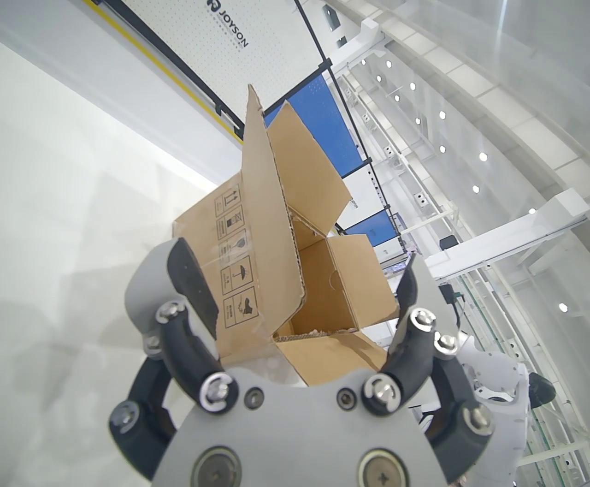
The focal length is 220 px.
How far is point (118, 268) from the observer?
0.269 metres

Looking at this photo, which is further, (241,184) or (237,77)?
(237,77)

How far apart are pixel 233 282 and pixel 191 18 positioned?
7.599 feet

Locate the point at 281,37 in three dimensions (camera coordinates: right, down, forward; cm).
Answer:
(-17.3, -175.9, 178.9)

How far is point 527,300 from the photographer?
16.993 ft

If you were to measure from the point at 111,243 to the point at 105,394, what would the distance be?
173 millimetres

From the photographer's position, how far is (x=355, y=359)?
0.282 m

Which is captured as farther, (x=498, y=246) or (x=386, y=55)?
(x=386, y=55)

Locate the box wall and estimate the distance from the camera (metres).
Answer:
(239, 259), 0.264 metres

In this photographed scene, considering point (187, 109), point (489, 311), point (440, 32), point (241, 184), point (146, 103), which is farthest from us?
point (489, 311)

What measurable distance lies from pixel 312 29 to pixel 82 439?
8.495 ft

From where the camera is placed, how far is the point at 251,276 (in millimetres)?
246

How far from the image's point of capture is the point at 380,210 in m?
4.165

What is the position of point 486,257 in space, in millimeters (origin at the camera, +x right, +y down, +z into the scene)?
(4187, 321, 4804)

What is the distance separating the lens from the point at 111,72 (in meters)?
1.211

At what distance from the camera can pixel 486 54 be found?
3976 millimetres

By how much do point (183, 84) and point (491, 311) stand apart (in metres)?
8.125

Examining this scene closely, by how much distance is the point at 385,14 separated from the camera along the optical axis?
5.535 m
